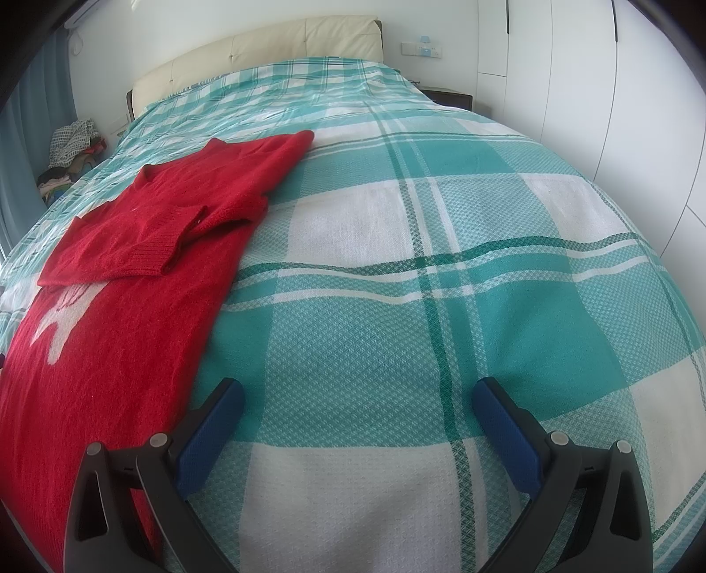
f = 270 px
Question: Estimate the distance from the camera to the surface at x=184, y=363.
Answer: Somewhere near 10.0 centimeters.

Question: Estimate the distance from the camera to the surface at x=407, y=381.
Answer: Somewhere near 9.5 centimeters.

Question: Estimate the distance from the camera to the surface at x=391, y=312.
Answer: Somewhere near 11.9 centimeters.

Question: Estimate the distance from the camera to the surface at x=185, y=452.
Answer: Somewhere near 5.4 centimeters.

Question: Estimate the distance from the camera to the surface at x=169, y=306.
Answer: Somewhere near 12.0 centimeters.

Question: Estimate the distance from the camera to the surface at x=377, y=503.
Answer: Somewhere near 6.6 centimeters.

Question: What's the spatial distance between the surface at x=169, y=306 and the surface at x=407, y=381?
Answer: Around 12.4 centimeters, point to point.

